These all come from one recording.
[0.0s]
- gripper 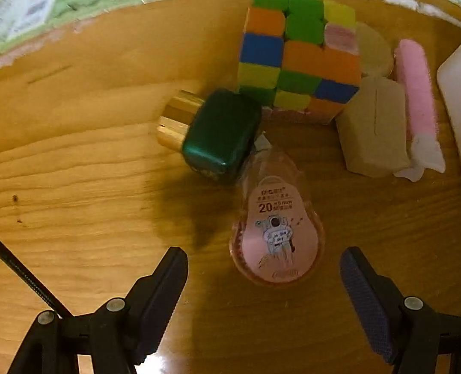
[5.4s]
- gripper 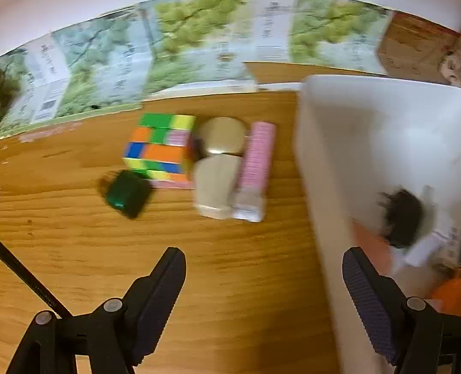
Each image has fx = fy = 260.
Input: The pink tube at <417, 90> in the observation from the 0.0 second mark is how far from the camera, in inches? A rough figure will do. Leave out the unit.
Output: 5
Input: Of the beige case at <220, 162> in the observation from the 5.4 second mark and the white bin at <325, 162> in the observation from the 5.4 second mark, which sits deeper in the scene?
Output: beige case
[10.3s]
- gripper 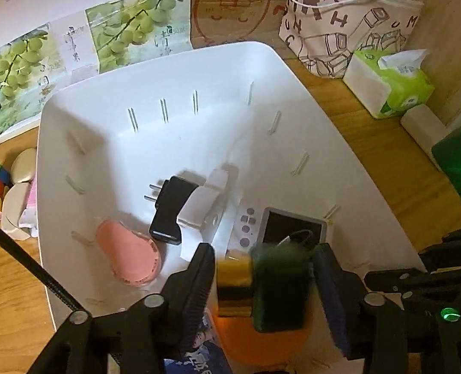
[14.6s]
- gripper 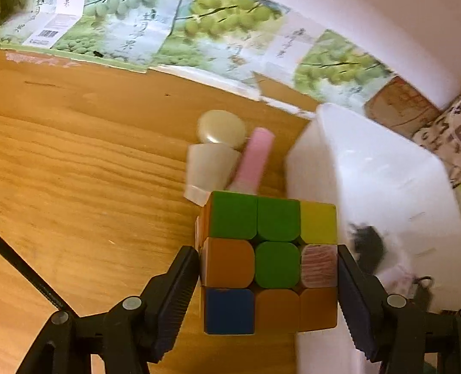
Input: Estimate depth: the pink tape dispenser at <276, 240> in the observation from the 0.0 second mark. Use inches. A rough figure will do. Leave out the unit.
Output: 5
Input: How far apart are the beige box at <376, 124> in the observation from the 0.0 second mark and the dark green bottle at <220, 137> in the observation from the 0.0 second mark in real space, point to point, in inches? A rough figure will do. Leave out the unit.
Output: 3
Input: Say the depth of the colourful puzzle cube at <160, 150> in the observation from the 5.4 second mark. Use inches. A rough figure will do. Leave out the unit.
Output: 9
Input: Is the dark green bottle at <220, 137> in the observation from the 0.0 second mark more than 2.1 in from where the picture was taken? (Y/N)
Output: Y
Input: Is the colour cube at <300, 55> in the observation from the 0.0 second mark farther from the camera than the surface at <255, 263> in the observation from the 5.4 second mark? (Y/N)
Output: N
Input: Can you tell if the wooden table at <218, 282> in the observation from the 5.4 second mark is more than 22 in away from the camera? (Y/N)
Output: N
